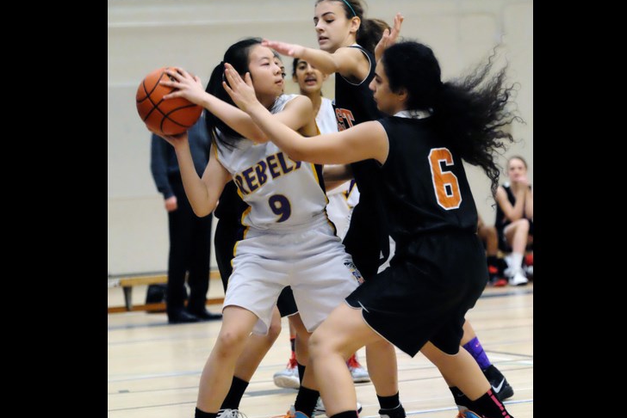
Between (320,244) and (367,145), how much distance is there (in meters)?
0.83

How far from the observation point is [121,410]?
9283 mm

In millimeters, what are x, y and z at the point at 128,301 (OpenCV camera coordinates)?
(-2000, 1002, 20623)

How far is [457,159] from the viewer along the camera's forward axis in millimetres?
6321

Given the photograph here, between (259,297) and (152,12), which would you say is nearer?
(259,297)

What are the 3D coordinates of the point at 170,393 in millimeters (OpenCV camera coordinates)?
(-754, 978, 10080)

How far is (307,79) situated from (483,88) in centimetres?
128

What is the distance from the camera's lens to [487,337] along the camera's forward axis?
1318cm

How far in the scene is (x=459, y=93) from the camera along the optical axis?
20.7ft

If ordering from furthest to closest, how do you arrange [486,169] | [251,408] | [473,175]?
[473,175]
[251,408]
[486,169]

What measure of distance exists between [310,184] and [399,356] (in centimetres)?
558

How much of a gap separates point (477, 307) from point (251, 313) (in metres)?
11.0

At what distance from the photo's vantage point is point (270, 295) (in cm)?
668

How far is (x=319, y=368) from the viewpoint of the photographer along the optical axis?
5902mm

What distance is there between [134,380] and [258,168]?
183 inches

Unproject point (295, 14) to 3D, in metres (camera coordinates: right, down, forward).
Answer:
(-0.24, -2.60, 25.45)

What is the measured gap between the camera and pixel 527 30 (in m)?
26.7

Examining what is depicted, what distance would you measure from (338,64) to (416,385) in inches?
121

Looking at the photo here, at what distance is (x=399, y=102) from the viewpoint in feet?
20.8

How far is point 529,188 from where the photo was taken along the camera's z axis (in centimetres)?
2245

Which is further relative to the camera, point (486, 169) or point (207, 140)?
point (207, 140)

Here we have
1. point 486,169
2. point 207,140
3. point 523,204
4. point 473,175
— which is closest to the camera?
point 486,169

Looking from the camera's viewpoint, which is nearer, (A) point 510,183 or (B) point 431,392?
(B) point 431,392
